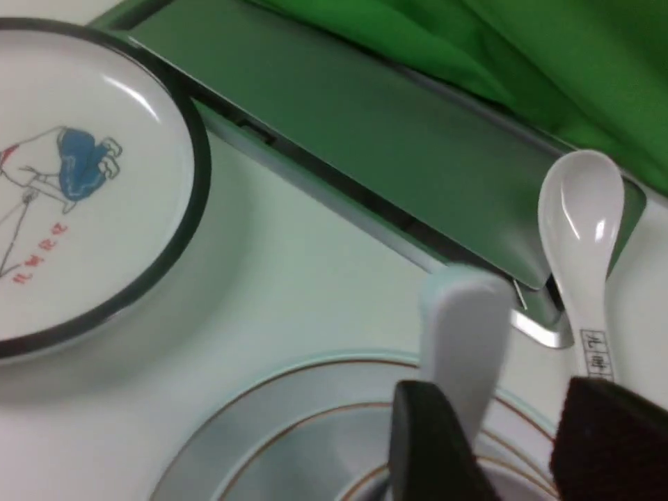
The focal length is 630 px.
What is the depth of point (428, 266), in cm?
29.0
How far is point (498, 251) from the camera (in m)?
0.294
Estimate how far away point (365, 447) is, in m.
0.204
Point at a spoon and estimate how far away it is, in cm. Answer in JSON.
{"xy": [583, 192], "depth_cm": 28.5}
